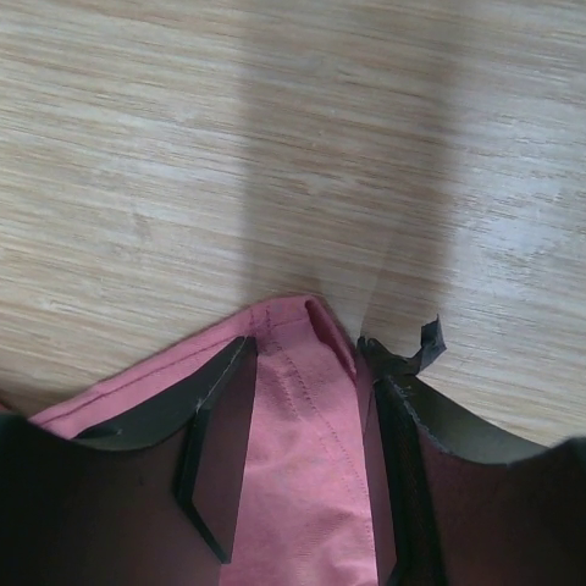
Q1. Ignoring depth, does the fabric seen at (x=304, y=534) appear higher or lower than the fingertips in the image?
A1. lower

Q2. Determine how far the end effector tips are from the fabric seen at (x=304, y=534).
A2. 96 millimetres

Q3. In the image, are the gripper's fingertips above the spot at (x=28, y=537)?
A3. yes

